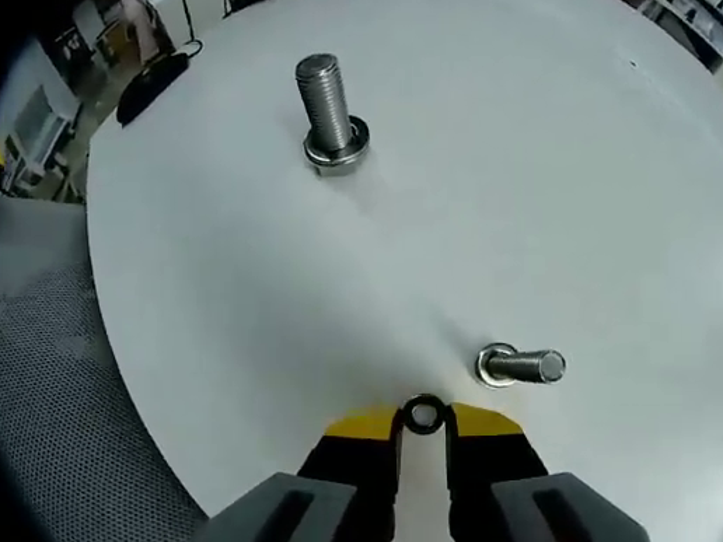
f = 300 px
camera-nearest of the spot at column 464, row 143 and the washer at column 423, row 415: washer at column 423, row 415
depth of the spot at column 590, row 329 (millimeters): 114
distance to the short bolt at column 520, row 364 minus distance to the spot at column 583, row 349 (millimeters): -37
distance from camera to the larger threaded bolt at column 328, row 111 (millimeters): 120
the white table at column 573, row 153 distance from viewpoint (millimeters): 145
